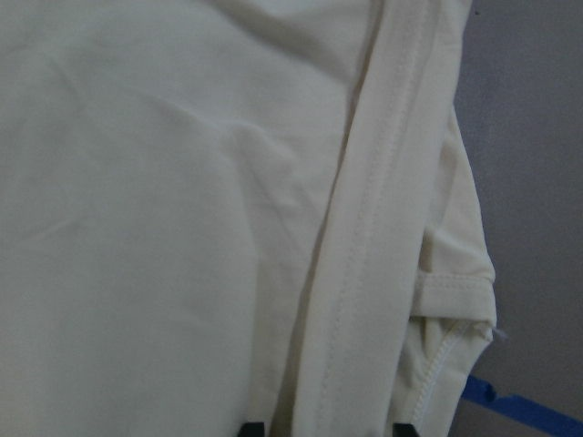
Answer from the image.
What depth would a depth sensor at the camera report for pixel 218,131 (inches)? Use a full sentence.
Measured from the camera, pixel 218,131 is 7.0 inches away.
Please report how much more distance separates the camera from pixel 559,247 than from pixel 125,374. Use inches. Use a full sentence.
The difference in camera distance, pixel 559,247 minus pixel 125,374, is 1.9 inches.
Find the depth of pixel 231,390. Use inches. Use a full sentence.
From the look of it, pixel 231,390 is 6.1 inches from the camera.
